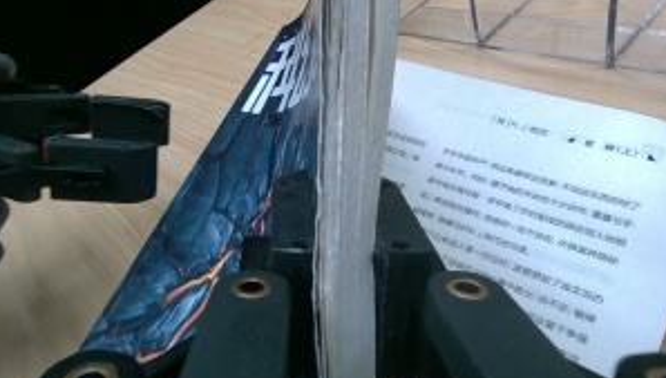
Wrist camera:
depth of the white printed page located at 541,189 = 183 mm
deeper of point 45,177 and point 548,70 = point 548,70
depth at point 488,21 = 346 mm
